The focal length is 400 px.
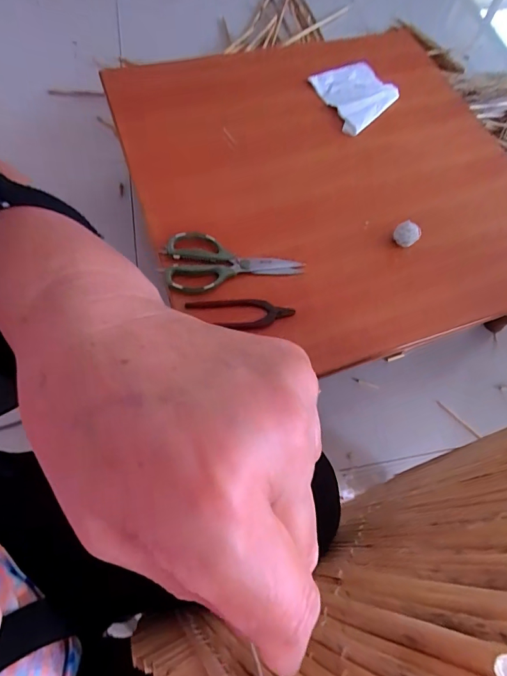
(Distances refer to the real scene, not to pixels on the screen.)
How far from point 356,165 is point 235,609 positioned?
0.734 meters

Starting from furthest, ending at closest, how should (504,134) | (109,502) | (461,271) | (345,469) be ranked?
(504,134)
(345,469)
(461,271)
(109,502)

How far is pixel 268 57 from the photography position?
2.327 feet

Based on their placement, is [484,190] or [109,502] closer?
[109,502]

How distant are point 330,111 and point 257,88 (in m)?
0.159

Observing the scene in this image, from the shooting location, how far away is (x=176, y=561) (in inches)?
3.35

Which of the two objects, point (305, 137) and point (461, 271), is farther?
point (305, 137)

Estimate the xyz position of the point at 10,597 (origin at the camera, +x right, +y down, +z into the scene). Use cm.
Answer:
(-17.5, 18.7, 28.5)

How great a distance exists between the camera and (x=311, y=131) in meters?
0.707

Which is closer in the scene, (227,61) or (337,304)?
(337,304)

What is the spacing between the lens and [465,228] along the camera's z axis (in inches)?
26.23

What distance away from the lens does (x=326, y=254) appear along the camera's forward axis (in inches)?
23.97

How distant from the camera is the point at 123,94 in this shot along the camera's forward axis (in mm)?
646

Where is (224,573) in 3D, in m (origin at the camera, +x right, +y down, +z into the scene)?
(-0.006, 0.049, 0.083)

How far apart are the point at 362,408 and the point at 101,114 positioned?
914mm

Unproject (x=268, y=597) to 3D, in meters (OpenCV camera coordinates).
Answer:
(0.003, 0.057, 0.088)

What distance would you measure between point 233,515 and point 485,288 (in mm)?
653

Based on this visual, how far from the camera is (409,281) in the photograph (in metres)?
0.607

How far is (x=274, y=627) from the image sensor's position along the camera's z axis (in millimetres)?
91

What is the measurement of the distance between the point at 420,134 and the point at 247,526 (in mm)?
802

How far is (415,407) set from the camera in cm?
79.5

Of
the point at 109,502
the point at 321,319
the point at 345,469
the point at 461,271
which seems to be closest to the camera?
the point at 109,502

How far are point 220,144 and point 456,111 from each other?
1.401 ft
